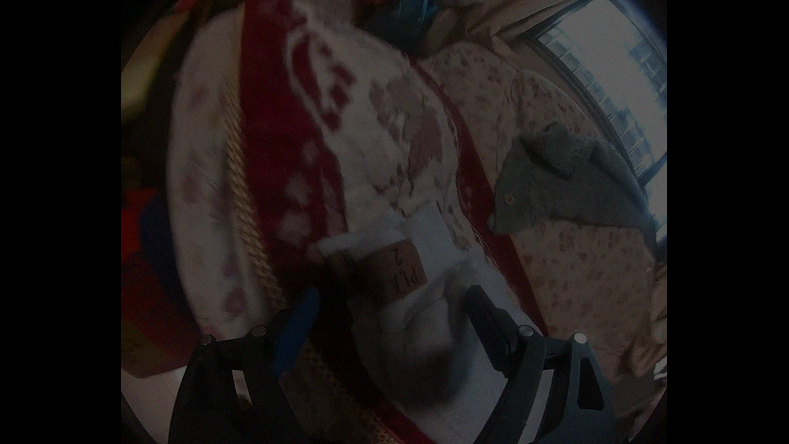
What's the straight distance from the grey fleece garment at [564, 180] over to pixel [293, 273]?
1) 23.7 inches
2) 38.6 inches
1)
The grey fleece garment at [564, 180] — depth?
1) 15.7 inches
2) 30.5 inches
1)
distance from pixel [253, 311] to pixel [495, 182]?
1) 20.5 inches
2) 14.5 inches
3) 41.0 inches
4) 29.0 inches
1)
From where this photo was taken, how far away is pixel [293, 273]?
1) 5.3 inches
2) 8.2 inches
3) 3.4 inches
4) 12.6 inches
1)
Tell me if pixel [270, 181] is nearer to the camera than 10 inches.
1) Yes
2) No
1)
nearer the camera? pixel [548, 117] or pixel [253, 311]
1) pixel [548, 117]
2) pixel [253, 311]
2)
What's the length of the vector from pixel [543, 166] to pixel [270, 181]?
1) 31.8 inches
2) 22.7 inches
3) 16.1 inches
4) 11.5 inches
2)
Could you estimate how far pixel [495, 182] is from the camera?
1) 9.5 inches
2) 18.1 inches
2)
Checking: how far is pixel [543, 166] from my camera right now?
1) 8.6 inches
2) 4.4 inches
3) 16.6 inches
3)
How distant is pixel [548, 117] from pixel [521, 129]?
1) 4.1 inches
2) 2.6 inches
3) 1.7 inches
1)
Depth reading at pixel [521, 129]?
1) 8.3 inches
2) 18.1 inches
2)
